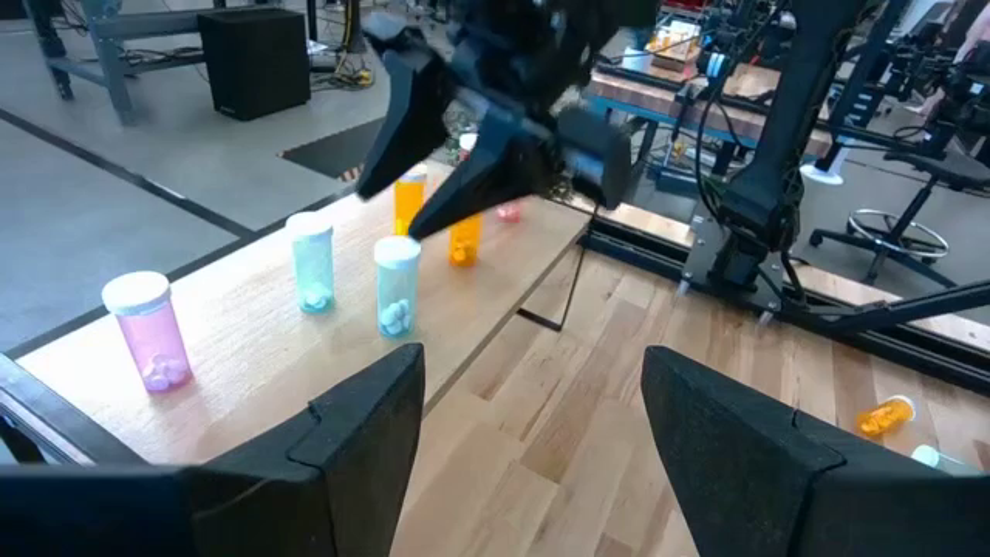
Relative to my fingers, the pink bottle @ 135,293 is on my left.
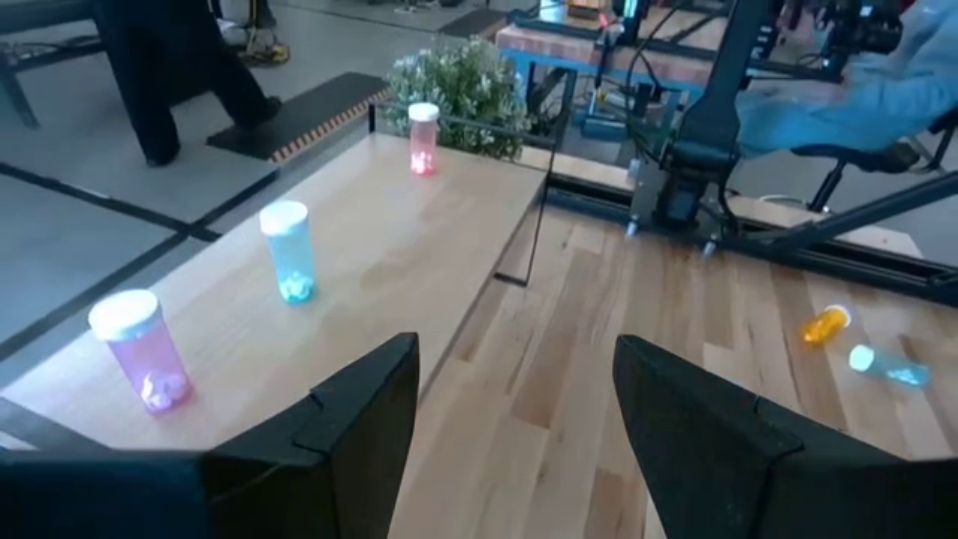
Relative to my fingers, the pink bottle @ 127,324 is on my left.
